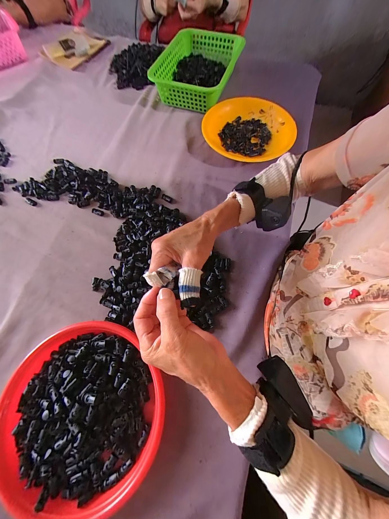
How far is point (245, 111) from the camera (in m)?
0.476
